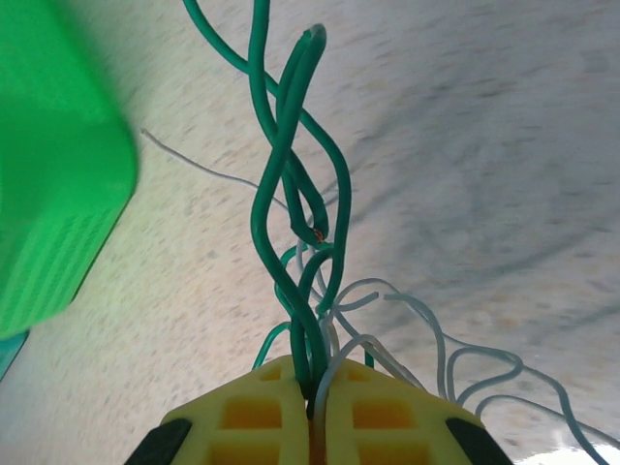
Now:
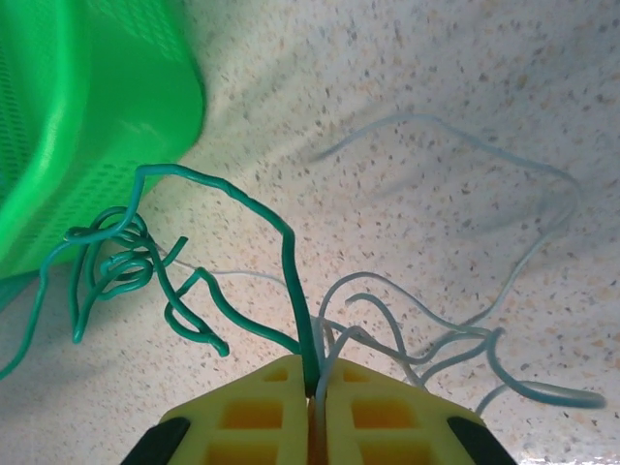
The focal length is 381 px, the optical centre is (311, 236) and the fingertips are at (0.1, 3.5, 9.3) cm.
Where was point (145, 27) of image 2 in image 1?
[63, 99]
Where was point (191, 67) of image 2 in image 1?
[118, 124]
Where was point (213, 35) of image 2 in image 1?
[134, 90]
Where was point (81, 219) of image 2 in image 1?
[41, 275]
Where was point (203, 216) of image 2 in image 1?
[152, 256]
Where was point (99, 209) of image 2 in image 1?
[56, 265]
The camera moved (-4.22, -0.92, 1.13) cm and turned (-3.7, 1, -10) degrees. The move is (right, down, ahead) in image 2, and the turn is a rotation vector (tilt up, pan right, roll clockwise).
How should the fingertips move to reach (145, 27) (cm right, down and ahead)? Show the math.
In image 1: (63, 99)
Lens distortion: small
Corrected for the turn = (63, 99) rotated by (3.7, -1, 10) degrees = (77, 25)
Shift in x = 77 - 145 = -68 px
Pixels from centre = 77 - 311 = -234 px
Depth = (focal length · move right - pixels from centre · move ahead) / shift = (381 · (-4.22) - (-234) · 1.13) / (-68) = (-1607.82 - (-264.42)) / (-68) = -1343.4 / (-68) = 19.8 cm
Right of the camera ≈ -8.8 cm
Down from the camera ≈ -11.0 cm
Offset = (right, down, depth) - fingertips = (-8.8, -11.0, 19.8) - (0.1, 3.5, 9.3) = (-8.9, -14.5, 10.5) cm
If I closed now, would that point be between the fingertips? no
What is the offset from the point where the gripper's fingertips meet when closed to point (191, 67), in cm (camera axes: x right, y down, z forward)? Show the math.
In image 1: (118, 124)
Lens distortion: small
Corrected for the turn = (118, 124) rotated by (3.7, -1, 10) degrees = (130, 62)
Shift in x = 130 - 191 = -61 px
Pixels from centre = 130 - 311 = -181 px
Depth = (focal length · move right - pixels from centre · move ahead) / shift = (381 · (-4.22) - (-181) · 1.13) / (-61) = (-1607.82 - (-204.53)) / (-61) = -1403.29 / (-61) = 23.0 cm
Right of the camera = (x - centre x) · depth / focal length = (191 - 311) · 23.0 / 381 = -7.2 cm
Down from the camera = (y - centre y) · depth / focal length = (67 - 236) · 23.0 / 381 = -10.2 cm
Offset = (right, down, depth) - fingertips = (-7.2, -10.2, 23.0) - (0.1, 3.5, 9.3) = (-7.3, -13.7, 13.7) cm
If I closed now, would that point be between the fingertips? no
